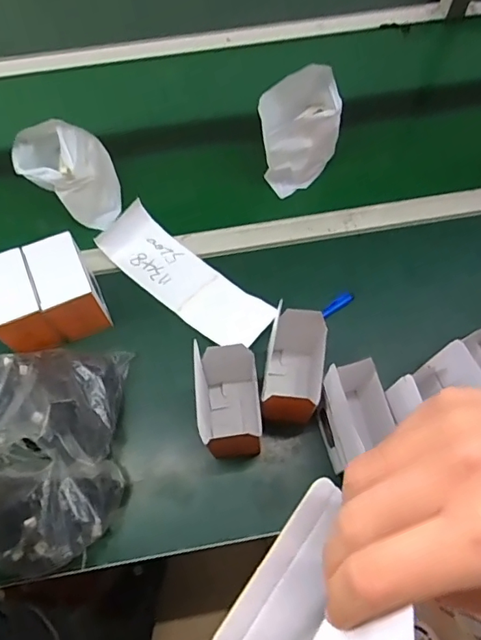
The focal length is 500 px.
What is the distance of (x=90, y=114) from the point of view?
43.32 inches

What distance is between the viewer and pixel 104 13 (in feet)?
3.598

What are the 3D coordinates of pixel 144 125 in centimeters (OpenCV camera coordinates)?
(-21.8, -44.3, 112.8)

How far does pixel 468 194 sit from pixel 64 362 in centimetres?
65.5

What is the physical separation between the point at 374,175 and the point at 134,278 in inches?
22.83

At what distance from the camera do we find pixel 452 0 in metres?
0.919

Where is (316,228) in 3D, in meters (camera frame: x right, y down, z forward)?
(0.117, -0.141, 0.764)

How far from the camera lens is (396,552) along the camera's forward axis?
162mm

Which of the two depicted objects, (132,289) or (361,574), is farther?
(132,289)

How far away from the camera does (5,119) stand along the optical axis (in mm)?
1076

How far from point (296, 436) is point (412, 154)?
630 mm

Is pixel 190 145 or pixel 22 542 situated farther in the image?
pixel 190 145

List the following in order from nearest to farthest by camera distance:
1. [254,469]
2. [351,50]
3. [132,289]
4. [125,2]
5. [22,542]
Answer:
[22,542]
[254,469]
[132,289]
[351,50]
[125,2]

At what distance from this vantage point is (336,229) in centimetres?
76.5

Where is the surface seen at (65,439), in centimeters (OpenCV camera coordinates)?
(-20.2, 13.9, 57.3)

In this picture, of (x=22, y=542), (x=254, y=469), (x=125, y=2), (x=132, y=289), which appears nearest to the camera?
(x=22, y=542)

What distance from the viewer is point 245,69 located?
3.379 feet

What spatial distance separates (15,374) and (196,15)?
903 mm

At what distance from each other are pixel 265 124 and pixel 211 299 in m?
0.256

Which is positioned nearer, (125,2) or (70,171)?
(70,171)

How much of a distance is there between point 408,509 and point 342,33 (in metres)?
1.009

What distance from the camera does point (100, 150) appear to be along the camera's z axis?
73.4 cm

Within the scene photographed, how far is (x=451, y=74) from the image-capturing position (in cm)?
86.7
